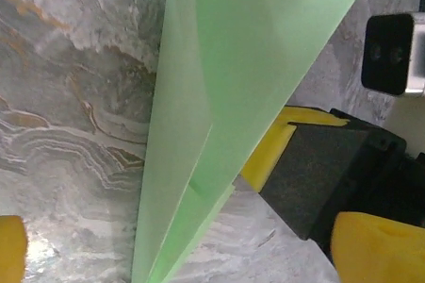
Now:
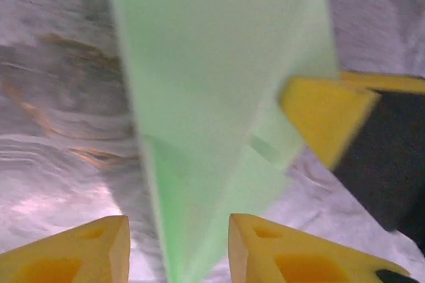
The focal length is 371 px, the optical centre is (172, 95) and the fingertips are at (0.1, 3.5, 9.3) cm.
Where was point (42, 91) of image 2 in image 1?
[98, 92]
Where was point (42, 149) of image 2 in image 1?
[88, 144]
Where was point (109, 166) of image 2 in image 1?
[133, 167]
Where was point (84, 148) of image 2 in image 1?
[118, 148]
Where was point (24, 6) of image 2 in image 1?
[99, 19]
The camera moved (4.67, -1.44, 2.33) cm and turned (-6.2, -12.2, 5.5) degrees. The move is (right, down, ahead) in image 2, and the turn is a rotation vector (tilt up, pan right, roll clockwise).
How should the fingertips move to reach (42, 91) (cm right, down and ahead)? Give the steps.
In image 1: (98, 92)
Lens distortion: small
Without the rotation = (98, 92) rotated by (6.2, 12.2, -5.5) degrees = (176, 55)
Shift in x = 176 - 42 = 134 px
Pixels from centre = 176 - 172 = 4 px
Depth = (focal length * move right - pixels from centre * move ahead) / shift = (371 * 4.67 - 4 * 2.33) / 134 = (1732.57 - 9.32) / 134 = 1723.25 / 134 = 12.9 cm
Right of the camera = (x - centre x) * depth / focal length = (42 - 172) * 12.9 / 371 = -4.5 cm
Down from the camera = (y - centre y) * depth / focal length = (91 - 95) * 12.9 / 371 = -0.1 cm
From the fingertips = (right, down, depth) - fingertips = (-4.5, -0.1, 12.9) - (0.1, 3.5, 9.3) = (-4.6, -3.6, 3.6) cm
If I closed now, would that point be between the fingertips? no
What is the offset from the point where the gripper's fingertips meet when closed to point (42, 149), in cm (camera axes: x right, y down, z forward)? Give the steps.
In image 1: (88, 144)
Lens distortion: small
Without the rotation = (88, 144) rotated by (6.2, 12.2, -5.5) degrees = (172, 107)
Shift in x = 172 - 42 = 130 px
Pixels from centre = 172 - 172 = 0 px
Depth = (focal length * move right - pixels from centre * move ahead) / shift = (371 * 4.67 - 0 * 2.33) / 130 = (1732.57 - 0) / 130 = 1732.57 / 130 = 13.3 cm
Right of the camera = (x - centre x) * depth / focal length = (42 - 172) * 13.3 / 371 = -4.7 cm
Down from the camera = (y - centre y) * depth / focal length = (149 - 95) * 13.3 / 371 = 1.9 cm
From the fingertips = (right, down, depth) - fingertips = (-4.7, 1.9, 13.3) - (0.1, 3.5, 9.3) = (-4.8, -1.6, 4.0) cm
If I closed now, would that point be between the fingertips? no
